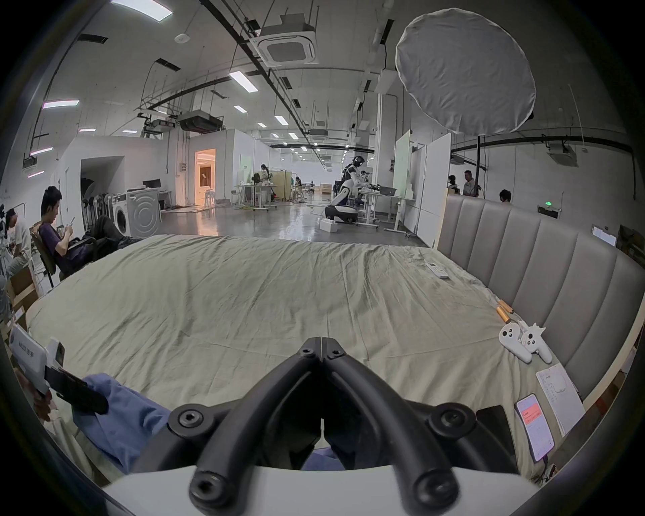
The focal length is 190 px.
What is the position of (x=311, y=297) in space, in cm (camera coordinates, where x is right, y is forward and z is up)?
(-3.1, 53.1, -11.0)

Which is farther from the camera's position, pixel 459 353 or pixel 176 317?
pixel 176 317

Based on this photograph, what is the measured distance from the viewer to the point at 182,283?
524 mm

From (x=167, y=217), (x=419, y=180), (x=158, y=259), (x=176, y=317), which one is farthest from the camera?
(x=167, y=217)

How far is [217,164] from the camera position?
598.8 centimetres

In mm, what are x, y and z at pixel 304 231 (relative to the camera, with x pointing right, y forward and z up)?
(-329, 3366, 485)

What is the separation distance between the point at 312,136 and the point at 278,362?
27.074ft

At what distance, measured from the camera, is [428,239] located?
2742 mm

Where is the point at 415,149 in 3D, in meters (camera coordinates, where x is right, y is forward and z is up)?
(2.033, 3.448, 2.387)

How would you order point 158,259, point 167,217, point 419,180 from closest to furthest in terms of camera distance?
point 158,259 → point 419,180 → point 167,217

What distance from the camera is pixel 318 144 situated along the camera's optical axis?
678.8cm

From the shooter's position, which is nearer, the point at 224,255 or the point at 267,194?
the point at 224,255

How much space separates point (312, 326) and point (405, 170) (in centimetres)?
389.3

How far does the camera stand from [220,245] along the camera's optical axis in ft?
2.921

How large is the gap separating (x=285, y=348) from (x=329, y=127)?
843.9cm

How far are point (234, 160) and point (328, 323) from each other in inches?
295.03

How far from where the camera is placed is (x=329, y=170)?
681.2 cm

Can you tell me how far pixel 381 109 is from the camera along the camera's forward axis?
15.054 ft

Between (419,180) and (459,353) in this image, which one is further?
(419,180)

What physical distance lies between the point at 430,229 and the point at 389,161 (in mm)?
3485

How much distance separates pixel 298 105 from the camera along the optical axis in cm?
604.5

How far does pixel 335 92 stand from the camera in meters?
5.184

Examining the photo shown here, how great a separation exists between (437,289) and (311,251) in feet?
1.856
